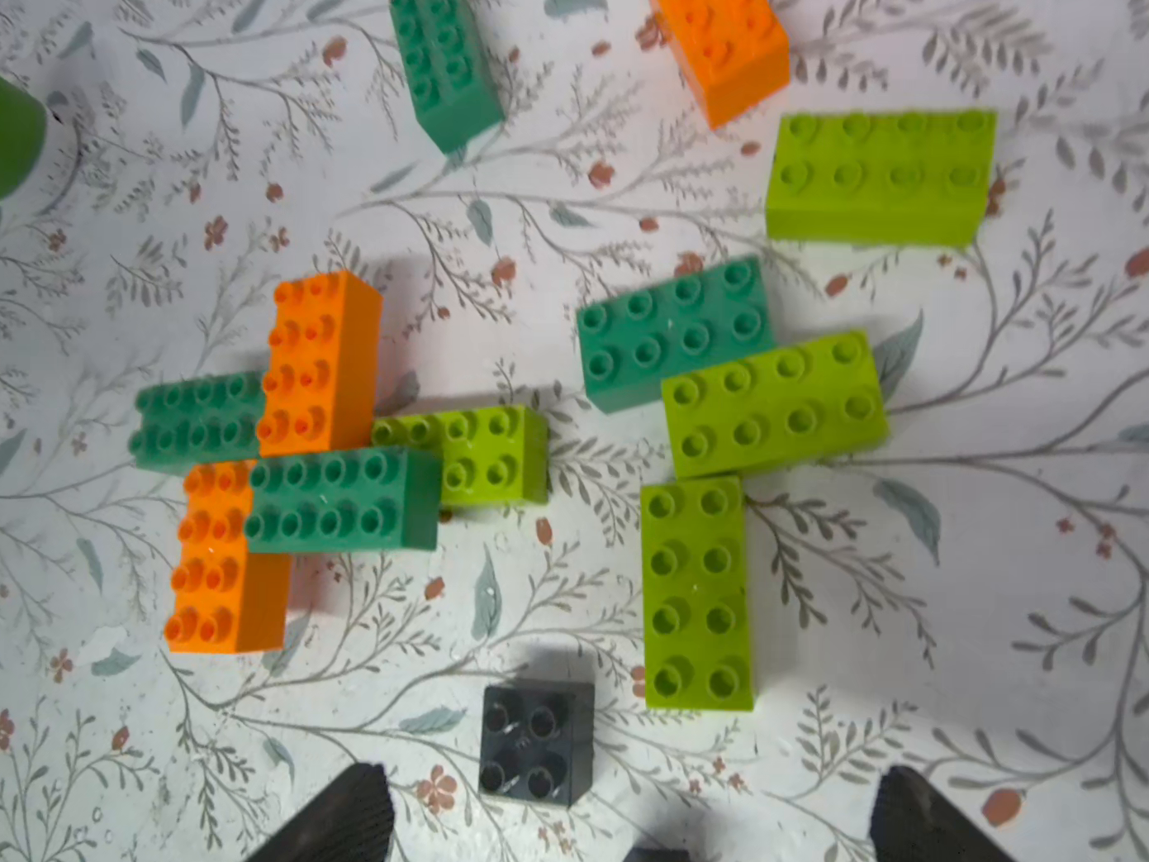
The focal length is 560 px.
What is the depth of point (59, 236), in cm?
32.5
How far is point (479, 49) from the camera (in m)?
0.24
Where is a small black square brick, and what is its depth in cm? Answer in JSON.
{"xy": [536, 738], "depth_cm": 16.9}
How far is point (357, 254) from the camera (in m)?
0.26
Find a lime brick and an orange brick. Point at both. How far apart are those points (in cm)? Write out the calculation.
Lime brick: pixel (872, 177), depth ≈ 17.2 cm
Orange brick: pixel (327, 307), depth ≈ 20.5 cm
Gap in the image plane ≈ 19.0 cm
Depth gap = 20.5 - 17.2 = 3.3 cm
Distance = √(gap in the image plane² + depth gap²) = √(19.0² + 3.3²) = 19.3 cm
